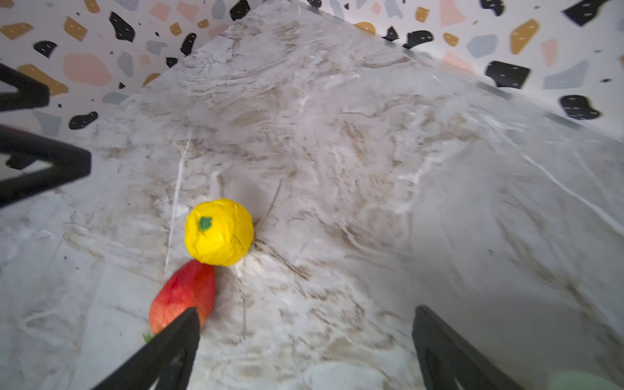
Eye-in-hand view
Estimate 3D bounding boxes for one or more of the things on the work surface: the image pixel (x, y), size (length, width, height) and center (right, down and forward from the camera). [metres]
- yellow pumpkin: [220, 232]; [0.056, 0.053, 0.064]; [-0.091, 0.043, 0.235] m

